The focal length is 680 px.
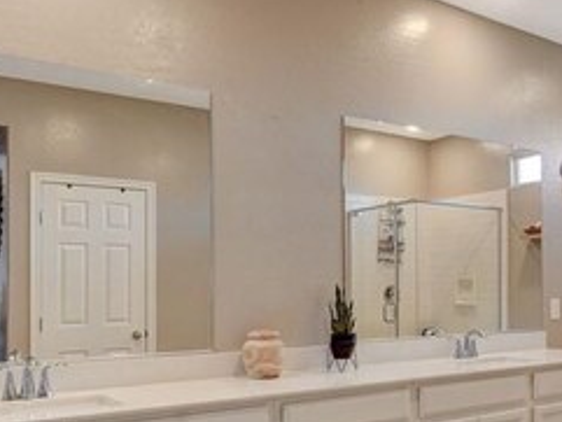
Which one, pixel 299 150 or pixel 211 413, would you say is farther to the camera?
pixel 299 150

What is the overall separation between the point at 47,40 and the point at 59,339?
107 cm

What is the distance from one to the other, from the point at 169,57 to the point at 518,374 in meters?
2.01

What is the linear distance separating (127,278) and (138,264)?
0.23 ft

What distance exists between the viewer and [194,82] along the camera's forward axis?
3.01 m

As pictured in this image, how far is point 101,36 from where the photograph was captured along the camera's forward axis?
2.87 metres

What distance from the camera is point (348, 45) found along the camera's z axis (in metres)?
3.39

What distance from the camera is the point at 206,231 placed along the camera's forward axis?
294cm

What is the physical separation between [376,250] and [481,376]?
82 cm

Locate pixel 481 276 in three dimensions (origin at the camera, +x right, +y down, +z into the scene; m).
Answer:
(1.11, 0.36, 3.65)

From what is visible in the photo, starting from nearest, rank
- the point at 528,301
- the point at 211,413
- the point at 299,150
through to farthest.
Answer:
the point at 211,413 → the point at 299,150 → the point at 528,301

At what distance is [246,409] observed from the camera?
7.67 feet

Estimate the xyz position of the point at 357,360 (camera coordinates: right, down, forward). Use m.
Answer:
(0.37, 0.71, 3.18)

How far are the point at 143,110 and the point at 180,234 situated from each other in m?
0.49

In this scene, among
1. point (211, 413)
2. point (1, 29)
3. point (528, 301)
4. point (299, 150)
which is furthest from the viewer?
point (528, 301)

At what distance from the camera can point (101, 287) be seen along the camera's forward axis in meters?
2.74

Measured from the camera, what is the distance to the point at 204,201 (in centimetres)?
295

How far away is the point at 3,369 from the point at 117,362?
14.6 inches

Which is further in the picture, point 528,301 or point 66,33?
point 528,301

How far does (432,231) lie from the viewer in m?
3.46

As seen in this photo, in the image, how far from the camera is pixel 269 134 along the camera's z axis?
3.14 meters

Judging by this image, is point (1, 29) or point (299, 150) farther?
point (299, 150)

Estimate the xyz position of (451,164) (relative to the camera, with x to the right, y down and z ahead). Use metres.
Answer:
(0.92, -0.25, 3.61)
